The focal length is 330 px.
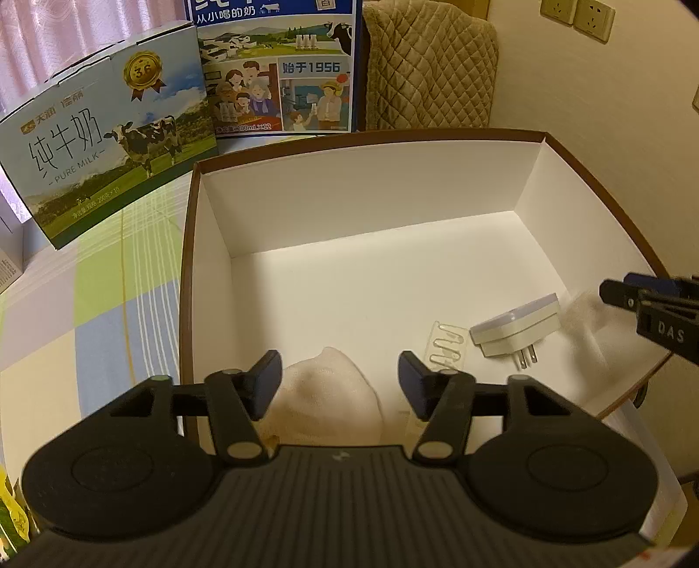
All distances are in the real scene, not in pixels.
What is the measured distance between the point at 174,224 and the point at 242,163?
164 millimetres

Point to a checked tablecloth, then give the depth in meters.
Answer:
[88, 306], 0.276 meters

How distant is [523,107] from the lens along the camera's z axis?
2.059ft

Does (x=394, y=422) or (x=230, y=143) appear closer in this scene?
(x=394, y=422)

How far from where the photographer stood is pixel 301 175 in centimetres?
25.7

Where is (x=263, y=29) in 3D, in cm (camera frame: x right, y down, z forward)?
(-9.8, -31.6, 31.6)

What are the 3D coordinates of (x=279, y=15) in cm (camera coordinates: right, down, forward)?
(-7.6, -32.7, 30.1)

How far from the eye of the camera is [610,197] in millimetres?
217

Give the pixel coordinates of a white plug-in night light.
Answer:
(517, 327)

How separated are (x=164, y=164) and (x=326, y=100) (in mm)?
238

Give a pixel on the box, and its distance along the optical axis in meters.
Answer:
(371,205), 0.306 meters

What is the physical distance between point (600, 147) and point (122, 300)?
34.45 inches

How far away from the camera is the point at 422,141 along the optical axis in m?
0.258

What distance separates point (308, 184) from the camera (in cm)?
26.6

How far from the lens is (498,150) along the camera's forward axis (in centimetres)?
28.0

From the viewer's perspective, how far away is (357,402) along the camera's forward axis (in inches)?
8.45

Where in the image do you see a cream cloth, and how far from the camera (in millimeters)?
(332,402), 205 millimeters

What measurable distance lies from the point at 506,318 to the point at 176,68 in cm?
42.2

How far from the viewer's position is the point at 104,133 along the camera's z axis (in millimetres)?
279

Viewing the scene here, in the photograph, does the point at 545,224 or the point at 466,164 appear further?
the point at 545,224

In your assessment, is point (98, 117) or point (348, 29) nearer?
point (98, 117)
